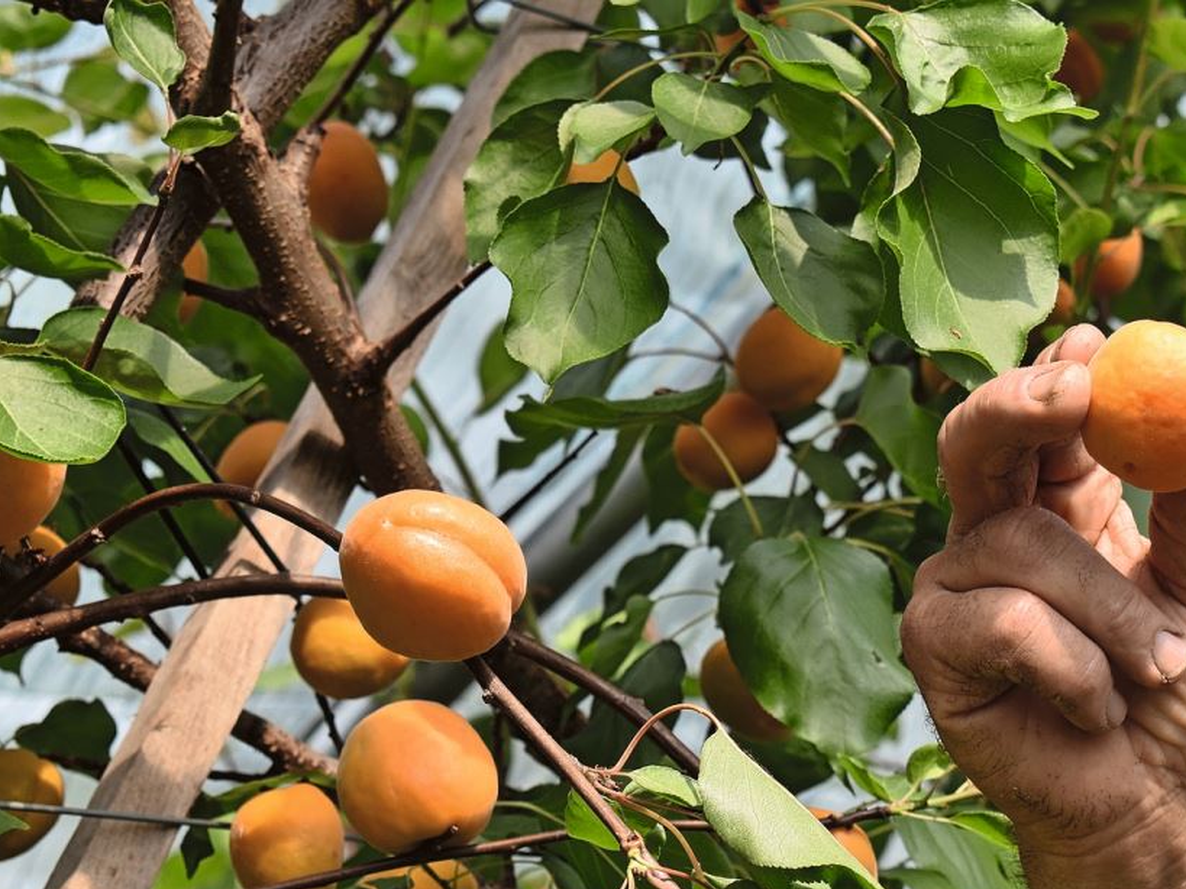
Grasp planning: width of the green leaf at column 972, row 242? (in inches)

~1.9 in

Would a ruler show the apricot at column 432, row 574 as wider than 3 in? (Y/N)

N

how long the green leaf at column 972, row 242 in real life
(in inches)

~2.8 in

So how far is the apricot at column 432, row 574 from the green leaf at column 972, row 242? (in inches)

~7.0 in

